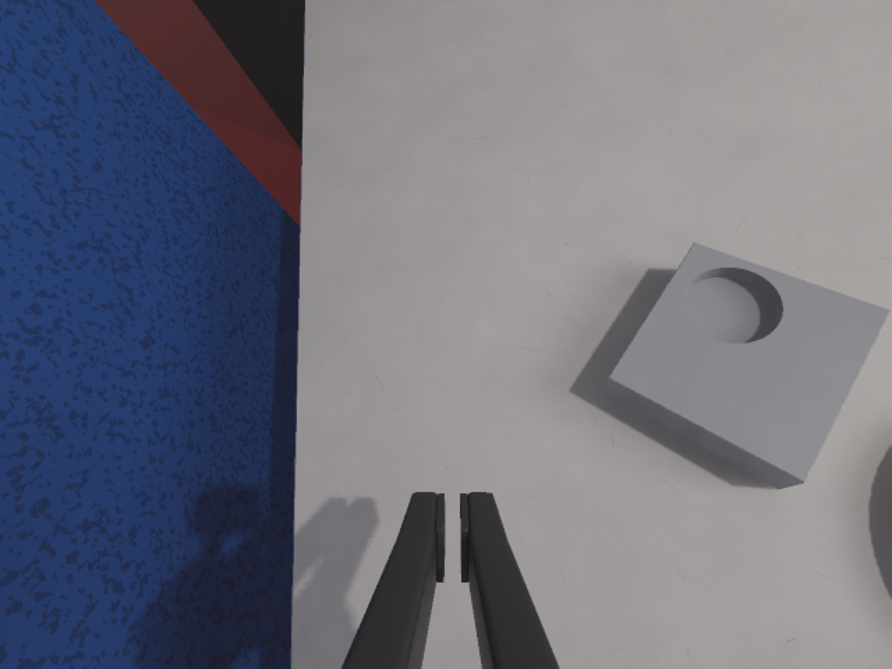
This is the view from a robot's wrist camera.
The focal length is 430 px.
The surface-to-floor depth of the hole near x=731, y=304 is 10mm.
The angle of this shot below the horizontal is 60°.
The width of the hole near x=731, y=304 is 44mm.
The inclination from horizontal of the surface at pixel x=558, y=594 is 0°.
